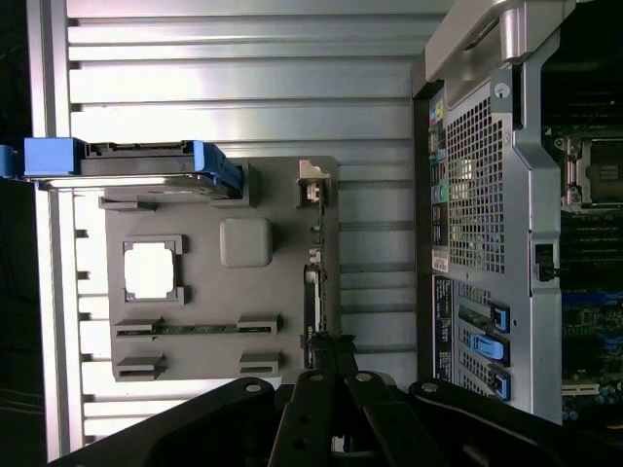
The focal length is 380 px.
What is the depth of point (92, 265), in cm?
36.6
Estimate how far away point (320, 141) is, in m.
0.36
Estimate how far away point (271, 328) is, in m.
0.34
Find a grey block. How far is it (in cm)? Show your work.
Location: (245, 237)
Endpoints: (220, 242), (271, 242)
Apparent size = 271 - 220 = 51 px
Physical size ≈ 2.9 cm
Distance = focal length × physical size / apparent size = 380 × 2.9 / 51 = 21.6 cm
